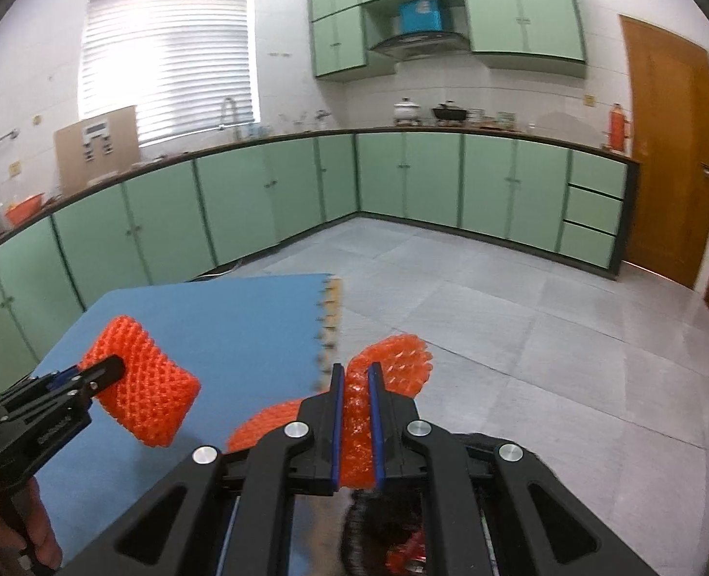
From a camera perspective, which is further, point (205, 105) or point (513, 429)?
point (205, 105)

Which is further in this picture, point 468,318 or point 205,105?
point 205,105

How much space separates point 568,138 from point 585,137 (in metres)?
0.151

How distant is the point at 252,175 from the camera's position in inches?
67.02

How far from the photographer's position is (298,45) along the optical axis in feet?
6.887

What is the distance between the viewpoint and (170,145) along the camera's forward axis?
1.648 m

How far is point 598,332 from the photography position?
1020 millimetres

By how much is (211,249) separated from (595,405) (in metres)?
2.036

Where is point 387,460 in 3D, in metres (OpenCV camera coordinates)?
(0.009, 0.046, 0.069)

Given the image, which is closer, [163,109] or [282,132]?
[163,109]

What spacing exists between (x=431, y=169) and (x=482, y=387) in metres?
1.623

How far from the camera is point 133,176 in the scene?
3.794 ft

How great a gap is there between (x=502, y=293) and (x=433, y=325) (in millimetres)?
463

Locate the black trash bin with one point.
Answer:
(380,537)

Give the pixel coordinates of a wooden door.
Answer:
(666, 168)

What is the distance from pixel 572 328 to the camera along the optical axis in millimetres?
1070

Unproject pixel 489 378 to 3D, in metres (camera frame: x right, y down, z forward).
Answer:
(0.460, 0.304, 0.910)

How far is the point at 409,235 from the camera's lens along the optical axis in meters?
2.133

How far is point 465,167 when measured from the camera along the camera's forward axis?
180.8cm

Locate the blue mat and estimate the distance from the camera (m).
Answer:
(239,324), 0.389 m
